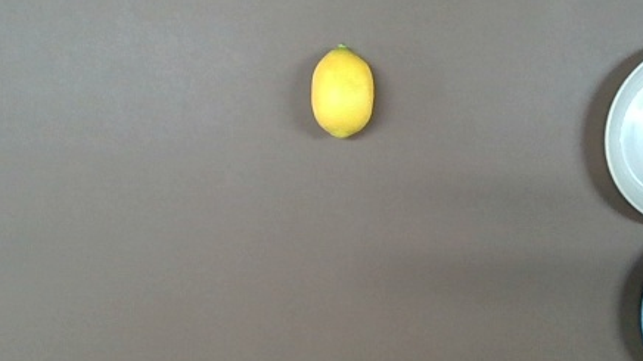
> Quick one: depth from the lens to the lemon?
54.9 centimetres
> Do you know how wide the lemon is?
6.0 centimetres
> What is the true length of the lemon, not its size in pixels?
9.0 centimetres
